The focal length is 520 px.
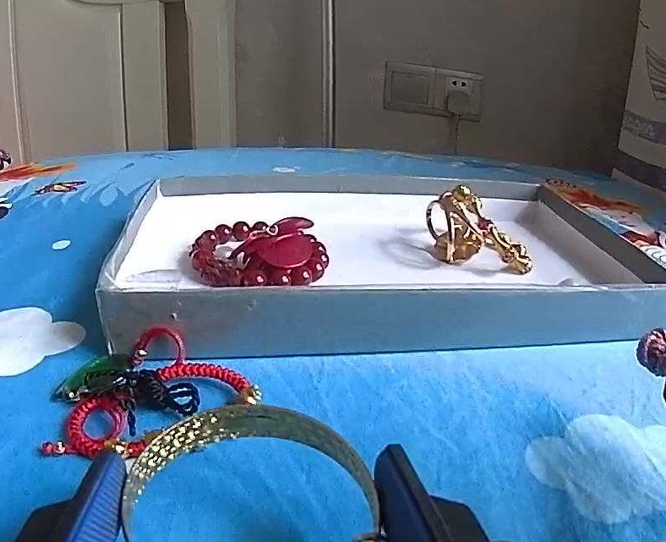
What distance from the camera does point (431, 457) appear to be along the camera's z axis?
0.166m

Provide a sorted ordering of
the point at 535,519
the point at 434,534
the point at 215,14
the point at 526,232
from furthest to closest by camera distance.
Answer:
1. the point at 215,14
2. the point at 526,232
3. the point at 535,519
4. the point at 434,534

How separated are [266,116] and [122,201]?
572 mm

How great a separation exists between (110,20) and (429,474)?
0.933 metres

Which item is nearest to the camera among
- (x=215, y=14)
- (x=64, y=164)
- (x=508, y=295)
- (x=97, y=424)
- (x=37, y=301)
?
(x=97, y=424)

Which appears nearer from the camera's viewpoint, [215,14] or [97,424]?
[97,424]

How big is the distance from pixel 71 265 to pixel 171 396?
15.2 cm

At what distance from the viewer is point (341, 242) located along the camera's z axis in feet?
1.058

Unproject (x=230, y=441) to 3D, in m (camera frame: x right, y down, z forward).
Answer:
(-0.034, 0.057, 0.165)

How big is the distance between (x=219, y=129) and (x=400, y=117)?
319mm

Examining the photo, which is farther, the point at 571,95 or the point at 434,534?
the point at 571,95

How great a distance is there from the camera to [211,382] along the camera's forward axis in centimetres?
19.2

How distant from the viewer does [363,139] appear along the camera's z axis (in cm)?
92.5

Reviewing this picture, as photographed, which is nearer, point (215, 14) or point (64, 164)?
point (64, 164)

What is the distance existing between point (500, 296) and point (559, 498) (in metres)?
0.090

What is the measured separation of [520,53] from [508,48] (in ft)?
0.078

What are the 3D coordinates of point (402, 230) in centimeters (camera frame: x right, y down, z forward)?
(4.7, -2.8, 35.1)

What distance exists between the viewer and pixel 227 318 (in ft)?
0.655

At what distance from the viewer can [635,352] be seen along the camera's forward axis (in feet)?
0.778

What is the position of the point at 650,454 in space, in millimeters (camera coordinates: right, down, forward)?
(128, 66, 169)

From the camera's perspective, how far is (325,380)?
20.2 cm

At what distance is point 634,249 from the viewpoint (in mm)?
285

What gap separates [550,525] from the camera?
139 mm
